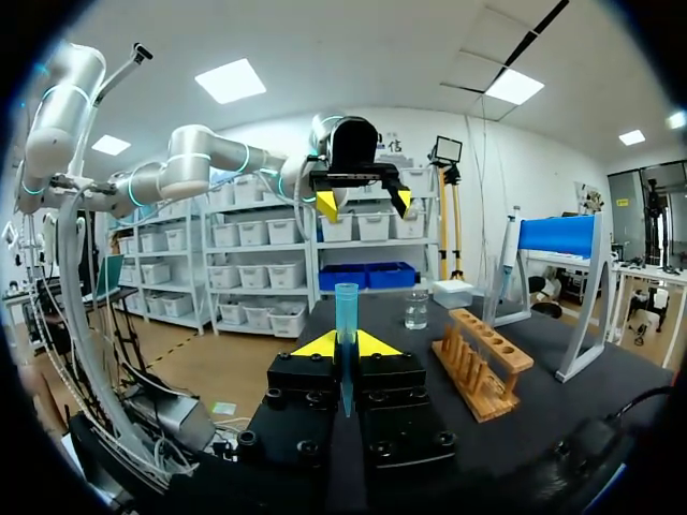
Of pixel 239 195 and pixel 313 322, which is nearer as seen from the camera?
pixel 313 322

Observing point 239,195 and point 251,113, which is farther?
point 251,113

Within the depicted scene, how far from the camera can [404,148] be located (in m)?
2.451

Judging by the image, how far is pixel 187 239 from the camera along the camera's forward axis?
1.993 metres

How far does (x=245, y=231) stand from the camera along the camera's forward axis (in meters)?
2.072

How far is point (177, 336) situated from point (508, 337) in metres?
2.861

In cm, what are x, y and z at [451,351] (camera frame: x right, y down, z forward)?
(18.6, 18.3, 35.0)

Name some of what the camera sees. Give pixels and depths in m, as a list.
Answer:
- pipette [503,269]: 0.431 m

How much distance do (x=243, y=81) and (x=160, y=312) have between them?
2978mm

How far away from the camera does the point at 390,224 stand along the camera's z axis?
200.9cm

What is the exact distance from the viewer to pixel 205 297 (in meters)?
2.328

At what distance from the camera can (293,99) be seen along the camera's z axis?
215.4 centimetres

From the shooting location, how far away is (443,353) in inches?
14.65

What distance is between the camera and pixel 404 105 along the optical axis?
2.371 meters

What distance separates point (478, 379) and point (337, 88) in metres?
2.673

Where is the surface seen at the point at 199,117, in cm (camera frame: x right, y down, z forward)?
(-191.8, -170.9, 207.0)

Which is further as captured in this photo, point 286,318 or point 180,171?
point 286,318

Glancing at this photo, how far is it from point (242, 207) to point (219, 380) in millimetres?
1576
